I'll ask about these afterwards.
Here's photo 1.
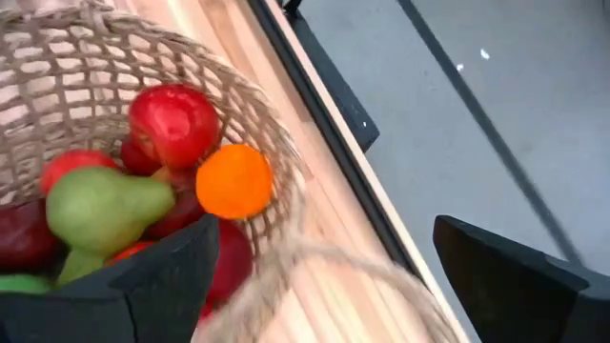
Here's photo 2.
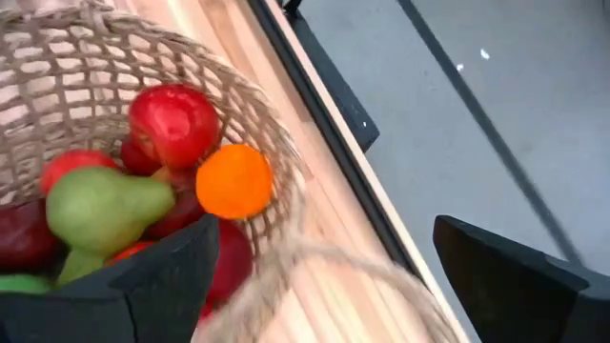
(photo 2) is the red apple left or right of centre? Left
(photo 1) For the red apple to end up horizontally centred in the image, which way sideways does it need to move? Right
